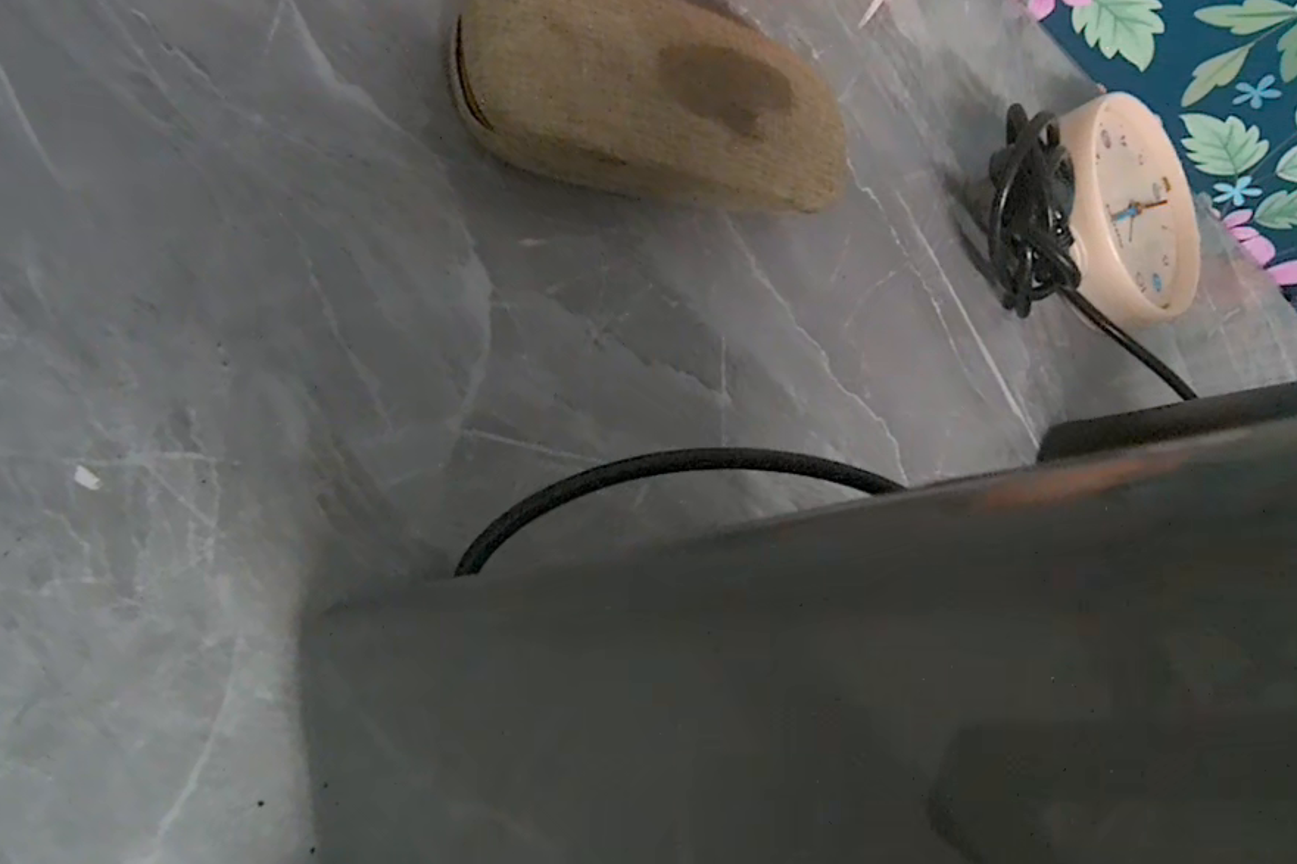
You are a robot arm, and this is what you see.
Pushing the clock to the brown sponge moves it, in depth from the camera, closer
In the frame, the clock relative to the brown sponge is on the right.
